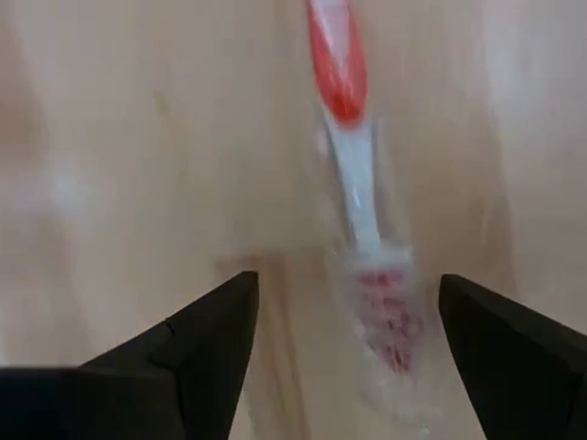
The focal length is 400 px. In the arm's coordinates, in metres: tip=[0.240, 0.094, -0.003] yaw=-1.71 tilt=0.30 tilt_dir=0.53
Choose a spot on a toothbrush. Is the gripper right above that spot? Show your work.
Toothbrush: pixel (389, 312)
Going straight down, the gripper lands at: (354, 280)
Error right in the picture ≈ 0.011 m
Error up in the picture ≈ -0.010 m
Picture right, in the arm's axes = (cos(yaw), sin(yaw)) = (cos(-1.71), sin(-1.71)) = (-0.139, -0.990)
Picture up, in the arm's axes = (-sin(yaw), cos(yaw)) = (0.990, -0.139)
Move = error right × picture right + error up × picture up = 0.011 × (-0.139, -0.990) + (-0.010) × (0.990, -0.139) = (-0.011, -0.009) m
Target = tip + move = (0.240, 0.094) + (-0.011, -0.009) = (0.229, 0.085) m
Distance to move = √((-0.011)² + (-0.009)²) = 0.014 m
Lined up (within 0.02 m)? 0.014 < 0.02, so yes
